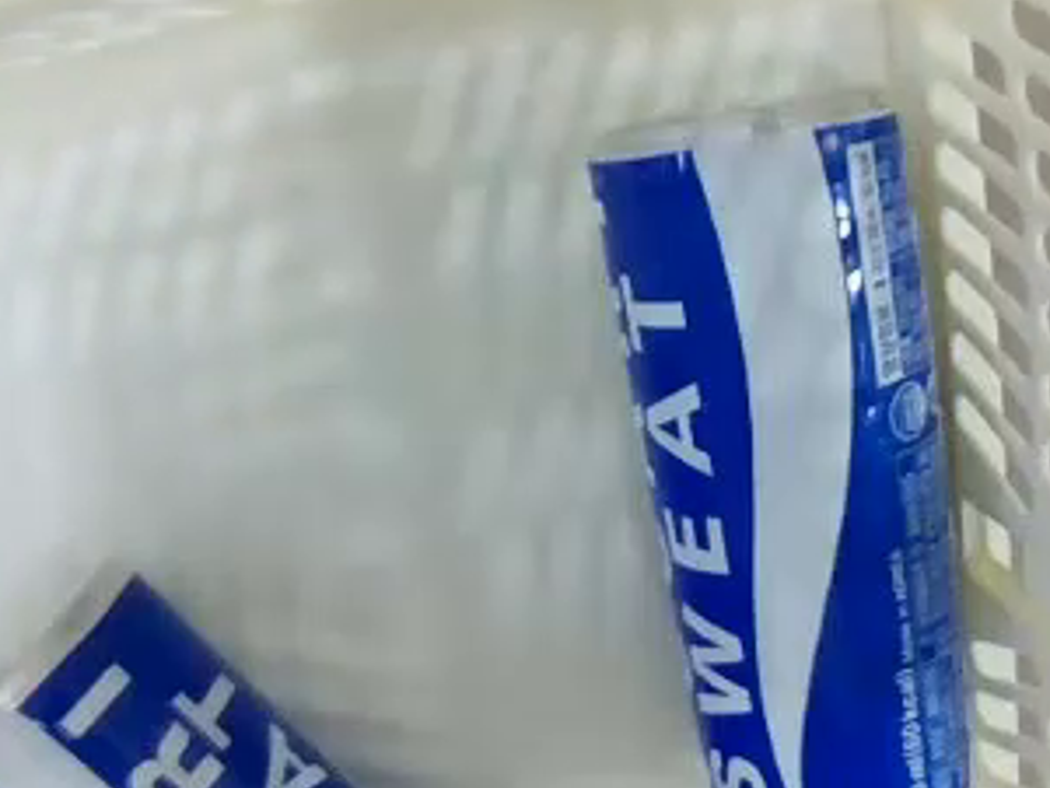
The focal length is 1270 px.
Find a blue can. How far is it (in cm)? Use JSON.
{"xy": [761, 257], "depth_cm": 18.9}
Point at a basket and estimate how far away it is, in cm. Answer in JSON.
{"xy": [61, 99], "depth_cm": 21.2}
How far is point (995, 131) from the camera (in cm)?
19.8
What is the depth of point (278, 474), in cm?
23.9
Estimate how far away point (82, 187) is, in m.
0.218
